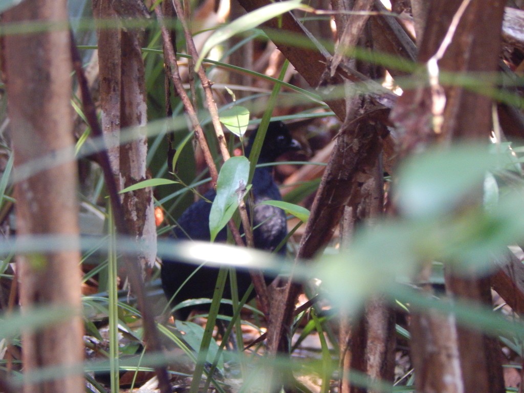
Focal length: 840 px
the thin branch located at (186, 98) distance from viewpoint (cm) = 109
true distance the broad green leaf located at (442, 178) to the thin branch located at (186, 98) (cm) = 48
the broad green leaf located at (442, 178) camera range (cm) = 69
pixel (131, 52) observed depth (cm) = 111
pixel (443, 178) / pixel (344, 160) distance (cm) = 29
range to pixel (443, 178) (cm) = 69
